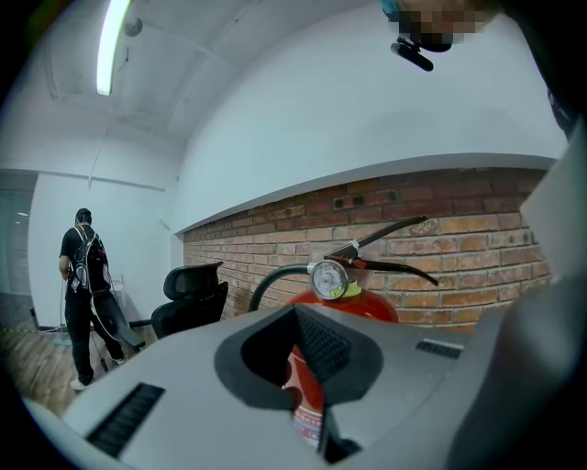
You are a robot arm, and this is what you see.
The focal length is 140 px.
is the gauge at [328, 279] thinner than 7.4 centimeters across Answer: yes
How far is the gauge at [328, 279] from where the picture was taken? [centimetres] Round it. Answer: about 13 centimeters
